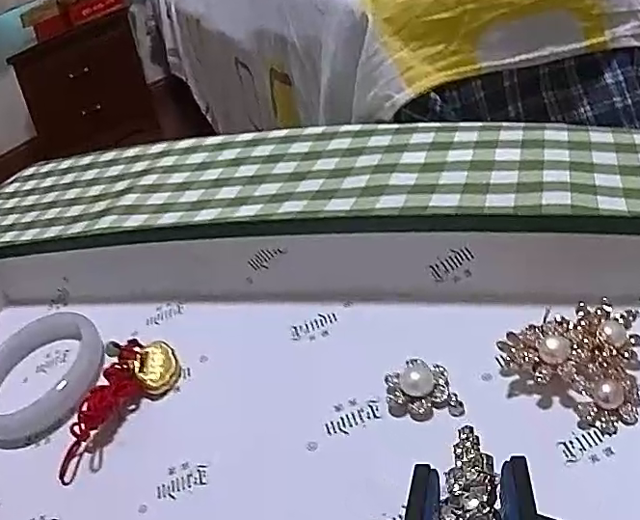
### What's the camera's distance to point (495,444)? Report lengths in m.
It's roughly 0.156 meters from the lens.

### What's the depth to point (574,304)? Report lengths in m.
About 0.191 meters.

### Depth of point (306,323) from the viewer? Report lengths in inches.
About 8.7 inches from the camera.

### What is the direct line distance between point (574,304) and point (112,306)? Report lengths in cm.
Somewhere around 19.9 centimeters.

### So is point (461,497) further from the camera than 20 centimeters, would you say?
no

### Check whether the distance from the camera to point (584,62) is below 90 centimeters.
yes

